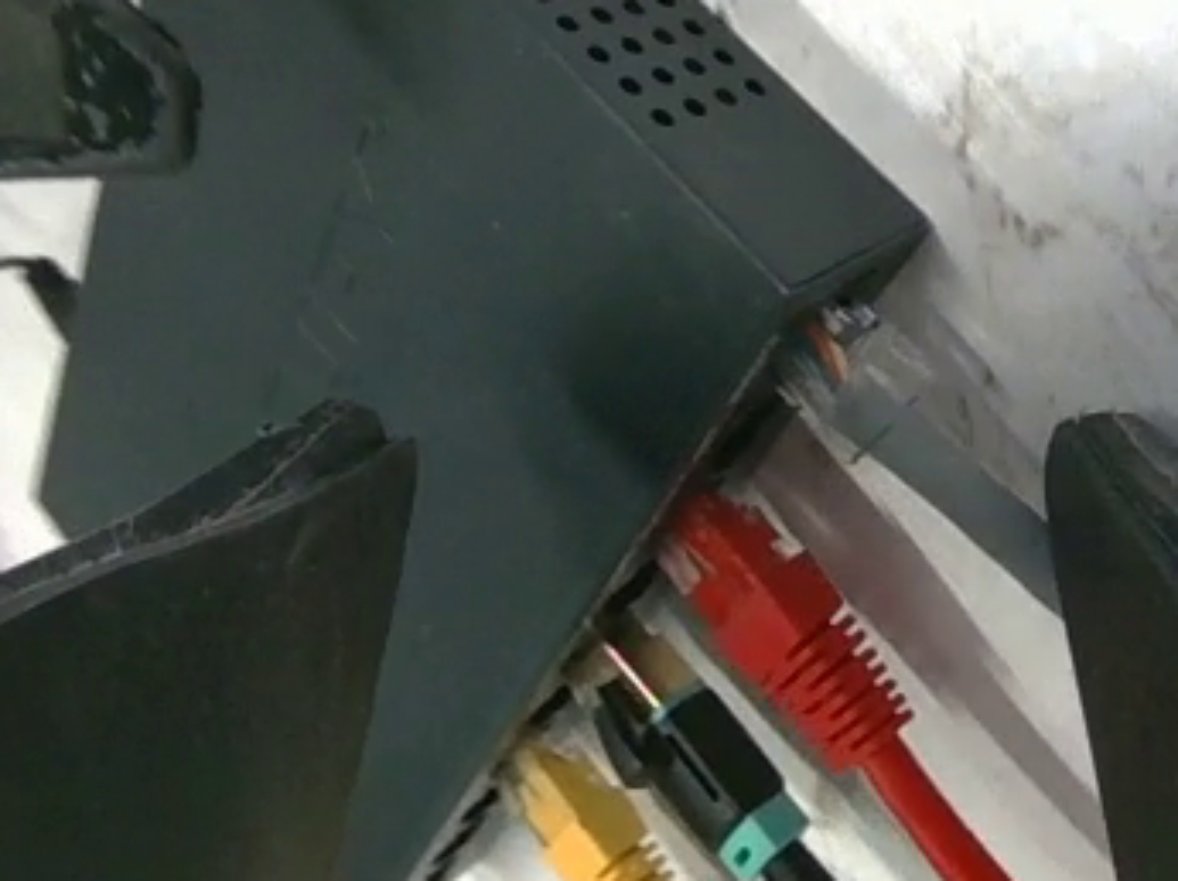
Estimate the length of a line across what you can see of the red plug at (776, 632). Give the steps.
Actual span ≈ 1.5 cm
Edge pixels: (731, 667), (835, 589)
Span in pixels = √((835 − 731)² + (667 − 589)²) = 130 px
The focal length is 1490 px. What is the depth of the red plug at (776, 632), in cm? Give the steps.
Distance from the camera = focal length × actual span ÷ span in pixels = 1490 × 1.5 ÷ 130 = 17.2 cm
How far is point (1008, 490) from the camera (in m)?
0.161
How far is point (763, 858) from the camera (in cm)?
16.7
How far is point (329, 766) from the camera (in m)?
0.126
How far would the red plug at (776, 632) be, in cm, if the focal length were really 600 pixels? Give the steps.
Distance from the camera = focal length × actual span ÷ span in pixels = 600 × 1.5 ÷ 130 = 6.9 cm
